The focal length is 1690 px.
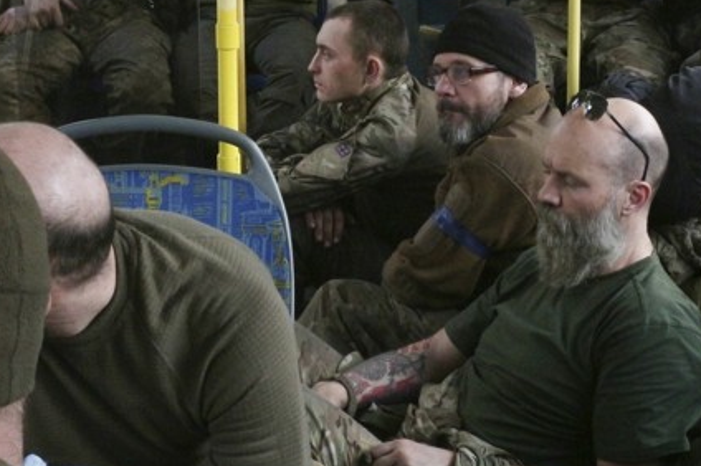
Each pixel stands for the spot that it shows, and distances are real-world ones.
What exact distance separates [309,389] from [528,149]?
2.68ft

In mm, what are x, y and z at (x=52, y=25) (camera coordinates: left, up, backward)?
(1060, 737, -5981)

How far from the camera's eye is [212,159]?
529 centimetres

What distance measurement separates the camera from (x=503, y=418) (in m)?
3.38

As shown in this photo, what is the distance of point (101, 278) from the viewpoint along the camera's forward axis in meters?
2.17

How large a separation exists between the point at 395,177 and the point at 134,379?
8.25ft

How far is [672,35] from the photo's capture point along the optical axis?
5.78m

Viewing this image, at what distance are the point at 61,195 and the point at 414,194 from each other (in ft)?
9.01

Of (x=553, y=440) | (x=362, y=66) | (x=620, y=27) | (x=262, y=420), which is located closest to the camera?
(x=262, y=420)

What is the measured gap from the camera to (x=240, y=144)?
3205 millimetres

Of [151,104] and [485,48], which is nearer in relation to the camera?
[485,48]

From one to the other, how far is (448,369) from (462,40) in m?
1.05

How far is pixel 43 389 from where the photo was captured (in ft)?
7.49

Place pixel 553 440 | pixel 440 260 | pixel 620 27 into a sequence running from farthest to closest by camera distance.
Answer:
pixel 620 27 → pixel 440 260 → pixel 553 440

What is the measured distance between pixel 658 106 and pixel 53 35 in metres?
2.36

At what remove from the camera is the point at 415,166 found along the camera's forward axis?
4657 mm

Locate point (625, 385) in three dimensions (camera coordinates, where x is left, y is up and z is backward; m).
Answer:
(-0.52, -0.29, -3.19)

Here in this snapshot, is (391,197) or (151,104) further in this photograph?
(151,104)

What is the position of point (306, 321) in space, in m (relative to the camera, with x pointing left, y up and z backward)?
(0.11, -0.21, -4.11)

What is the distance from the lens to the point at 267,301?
224 centimetres

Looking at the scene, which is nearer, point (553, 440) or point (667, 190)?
point (553, 440)

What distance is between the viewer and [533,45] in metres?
4.44

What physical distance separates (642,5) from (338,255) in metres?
1.69
